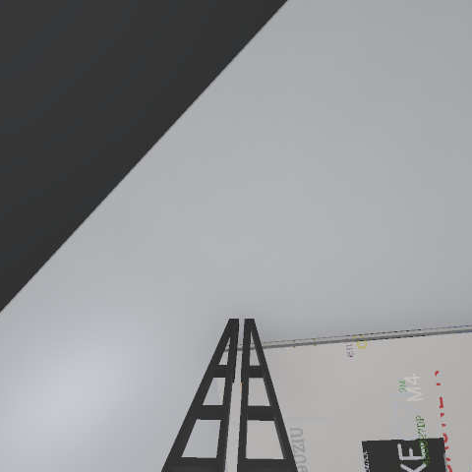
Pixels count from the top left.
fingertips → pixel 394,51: 6.2 inches.
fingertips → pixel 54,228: 13.5 inches.
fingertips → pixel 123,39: 10.2 inches.
